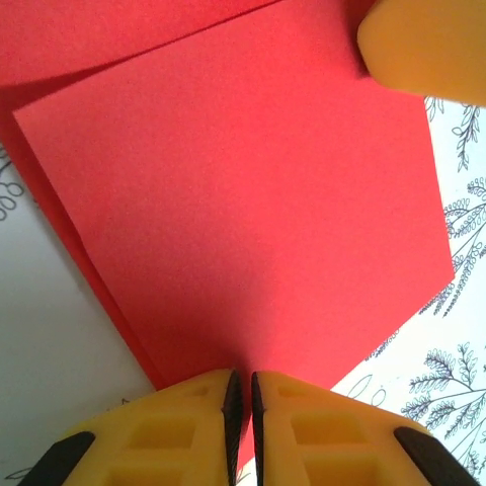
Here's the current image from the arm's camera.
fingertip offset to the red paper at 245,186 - right 0.0 inches; up 1.8 inches; forward 0.4 inches
